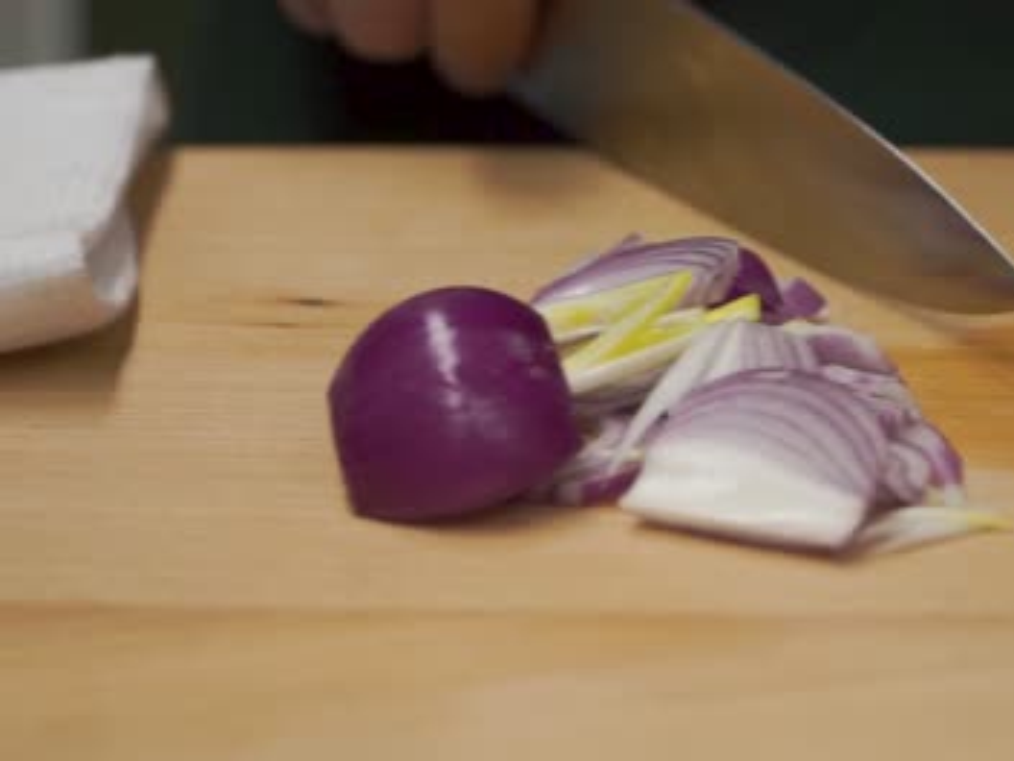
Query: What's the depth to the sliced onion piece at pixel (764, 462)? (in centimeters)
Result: 61.0
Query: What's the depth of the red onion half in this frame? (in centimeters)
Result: 60.6
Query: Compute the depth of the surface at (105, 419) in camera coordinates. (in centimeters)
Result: 65.8
